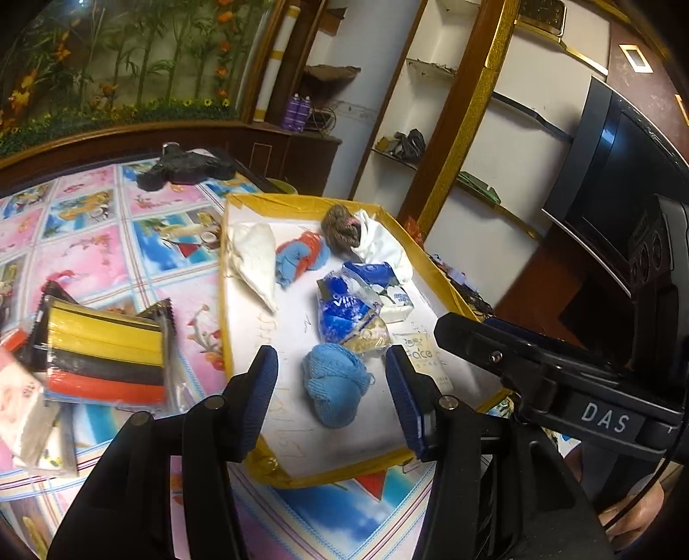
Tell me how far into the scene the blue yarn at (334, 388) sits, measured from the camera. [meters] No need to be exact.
~0.16 meters
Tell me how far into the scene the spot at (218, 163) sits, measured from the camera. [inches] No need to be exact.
~17 inches
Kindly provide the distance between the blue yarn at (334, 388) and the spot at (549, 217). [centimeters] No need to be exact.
~108 centimeters
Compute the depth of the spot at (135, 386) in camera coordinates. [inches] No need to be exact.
~5 inches
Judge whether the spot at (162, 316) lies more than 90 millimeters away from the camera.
Yes
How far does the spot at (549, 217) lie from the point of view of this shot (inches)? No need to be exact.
~30 inches
